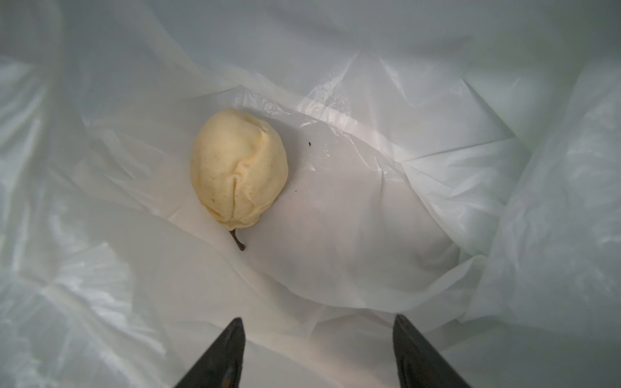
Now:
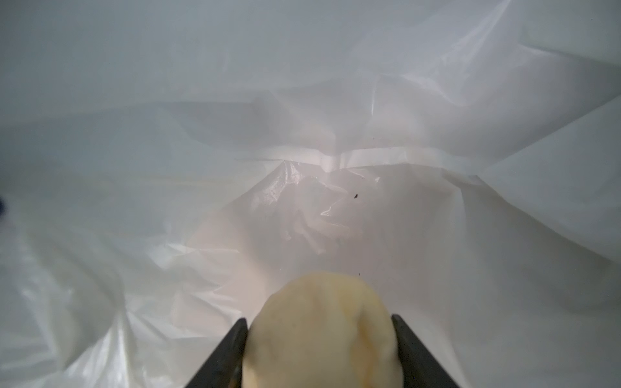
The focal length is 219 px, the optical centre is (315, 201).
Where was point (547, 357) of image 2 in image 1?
[411, 293]
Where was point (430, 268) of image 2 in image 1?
[346, 216]
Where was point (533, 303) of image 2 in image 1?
[410, 252]
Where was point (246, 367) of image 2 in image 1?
moved
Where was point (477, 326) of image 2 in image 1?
[370, 265]
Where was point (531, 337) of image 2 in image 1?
[404, 277]
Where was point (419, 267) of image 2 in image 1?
[339, 214]
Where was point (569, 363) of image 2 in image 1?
[424, 298]
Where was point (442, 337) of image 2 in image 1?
[343, 272]
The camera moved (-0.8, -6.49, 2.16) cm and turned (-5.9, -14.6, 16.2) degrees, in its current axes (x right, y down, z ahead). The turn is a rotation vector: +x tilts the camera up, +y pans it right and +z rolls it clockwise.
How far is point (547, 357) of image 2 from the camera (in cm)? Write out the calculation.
In image 1: (411, 293)
Lens distortion: small, but non-square pixels can throw off triangulation
Depth ~ 12.8 cm
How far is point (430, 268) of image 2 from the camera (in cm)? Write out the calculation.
In image 1: (346, 216)
Lens distortion: small
Corrected for the turn = (346, 216) rotated by (5.9, 14.6, -16.2) degrees = (406, 176)
Disparity in y = 176 - 268 = -92 px
Pixels from centre = 176 - 201 = -25 px
Depth = (focal length * move down - pixels from centre * move ahead) / disparity = (219 * (-6.49) - (-25) * 2.16) / (-92) = (-1421.31 - (-54)) / (-92) = -1367.31 / (-92) = 14.9 cm
